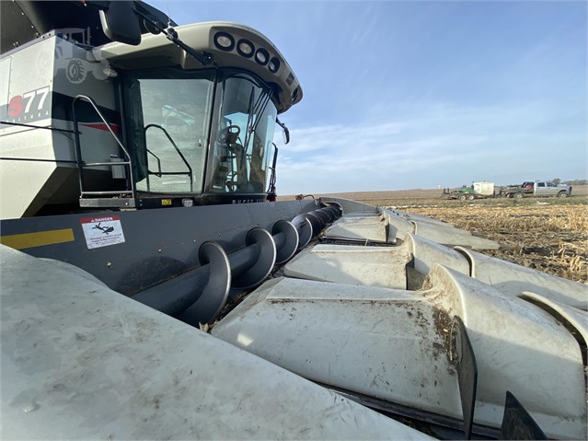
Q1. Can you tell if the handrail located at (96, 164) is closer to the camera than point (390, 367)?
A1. no

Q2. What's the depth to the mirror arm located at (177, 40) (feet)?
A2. 9.6 ft

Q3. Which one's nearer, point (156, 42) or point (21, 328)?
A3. point (21, 328)

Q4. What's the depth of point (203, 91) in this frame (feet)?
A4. 11.5 ft

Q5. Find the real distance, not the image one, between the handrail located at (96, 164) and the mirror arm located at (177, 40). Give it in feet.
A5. 4.3 ft

